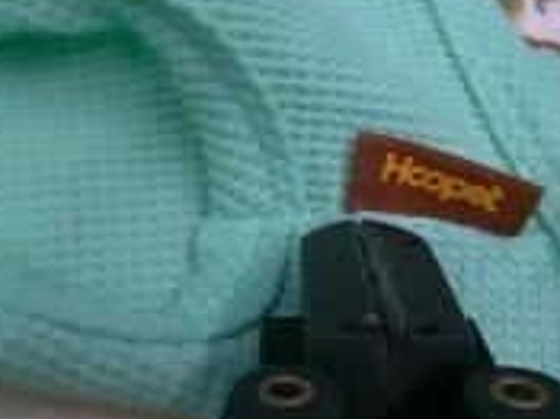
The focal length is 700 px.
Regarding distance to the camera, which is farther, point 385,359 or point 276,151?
point 276,151

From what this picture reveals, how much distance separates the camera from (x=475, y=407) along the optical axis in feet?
0.22

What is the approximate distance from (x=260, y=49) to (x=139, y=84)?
0.02 metres

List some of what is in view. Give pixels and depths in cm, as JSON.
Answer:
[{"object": "small brown label", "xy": [443, 183], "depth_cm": 10.2}]

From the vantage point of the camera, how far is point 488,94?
0.366ft

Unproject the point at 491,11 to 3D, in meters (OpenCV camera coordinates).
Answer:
(0.038, -0.036, 0.126)

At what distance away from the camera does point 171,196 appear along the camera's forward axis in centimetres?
9.5

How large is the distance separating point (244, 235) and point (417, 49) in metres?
0.05

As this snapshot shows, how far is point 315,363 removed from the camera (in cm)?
7.5

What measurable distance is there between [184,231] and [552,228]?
5.4cm

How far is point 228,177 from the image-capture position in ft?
0.32

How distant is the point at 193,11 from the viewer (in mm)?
98

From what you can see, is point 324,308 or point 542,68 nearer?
point 324,308

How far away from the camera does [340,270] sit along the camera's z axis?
8.7 centimetres

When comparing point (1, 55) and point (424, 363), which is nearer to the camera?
point (424, 363)

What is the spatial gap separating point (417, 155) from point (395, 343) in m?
0.04

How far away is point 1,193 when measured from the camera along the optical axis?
0.306 ft

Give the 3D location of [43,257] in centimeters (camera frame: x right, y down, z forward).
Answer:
(-3.1, 0.6, 9.1)
